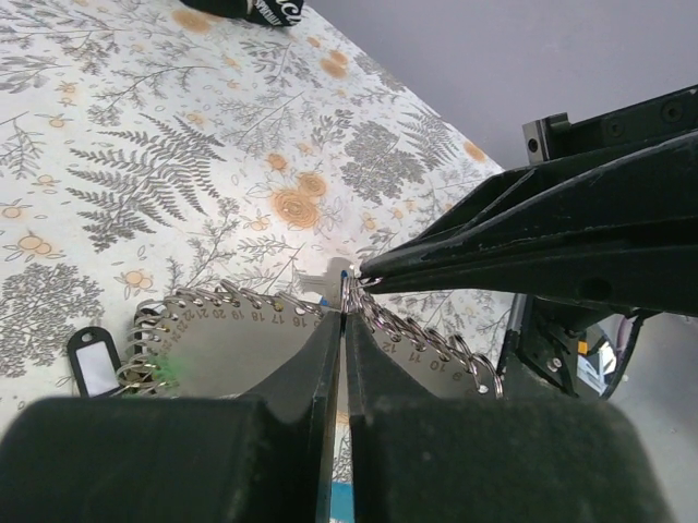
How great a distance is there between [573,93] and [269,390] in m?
0.672

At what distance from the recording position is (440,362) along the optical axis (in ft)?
0.494

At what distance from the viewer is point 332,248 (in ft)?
1.214

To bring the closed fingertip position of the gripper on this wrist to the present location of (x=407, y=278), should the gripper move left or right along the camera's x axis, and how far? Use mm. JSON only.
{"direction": "right", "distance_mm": 24}

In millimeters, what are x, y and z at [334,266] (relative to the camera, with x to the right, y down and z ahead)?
(-15, -1, 360)

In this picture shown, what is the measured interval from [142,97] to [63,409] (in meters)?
0.394

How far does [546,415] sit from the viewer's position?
0.033 metres

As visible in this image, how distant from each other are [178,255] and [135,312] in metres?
0.052

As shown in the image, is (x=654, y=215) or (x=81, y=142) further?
(x=81, y=142)

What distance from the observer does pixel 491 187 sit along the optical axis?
183 mm

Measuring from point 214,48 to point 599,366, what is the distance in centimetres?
54.8

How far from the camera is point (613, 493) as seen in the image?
29mm

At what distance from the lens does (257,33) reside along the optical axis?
514 mm

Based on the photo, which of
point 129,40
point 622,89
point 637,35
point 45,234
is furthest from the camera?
point 622,89

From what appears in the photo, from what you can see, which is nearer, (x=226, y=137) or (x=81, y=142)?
(x=81, y=142)

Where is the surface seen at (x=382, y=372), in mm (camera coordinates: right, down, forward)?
(7, 23, 92)

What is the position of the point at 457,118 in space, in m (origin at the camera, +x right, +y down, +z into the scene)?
(0.168, -0.237, 0.672)

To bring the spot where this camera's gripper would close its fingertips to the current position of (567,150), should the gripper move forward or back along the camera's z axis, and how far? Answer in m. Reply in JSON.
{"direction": "forward", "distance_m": 0.025}

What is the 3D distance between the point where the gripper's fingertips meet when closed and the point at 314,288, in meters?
0.189

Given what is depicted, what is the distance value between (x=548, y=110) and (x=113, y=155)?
0.580 meters

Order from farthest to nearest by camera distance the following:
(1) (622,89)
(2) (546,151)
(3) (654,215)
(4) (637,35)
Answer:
(1) (622,89) > (4) (637,35) > (2) (546,151) > (3) (654,215)

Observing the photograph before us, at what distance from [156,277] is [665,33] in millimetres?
647

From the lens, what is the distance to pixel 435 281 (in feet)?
0.490

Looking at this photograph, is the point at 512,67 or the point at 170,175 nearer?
the point at 170,175

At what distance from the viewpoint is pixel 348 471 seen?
5.3 cm

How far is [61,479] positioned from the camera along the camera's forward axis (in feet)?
0.098

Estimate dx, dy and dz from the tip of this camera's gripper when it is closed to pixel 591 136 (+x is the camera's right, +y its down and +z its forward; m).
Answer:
(0.096, -0.069, 0.013)
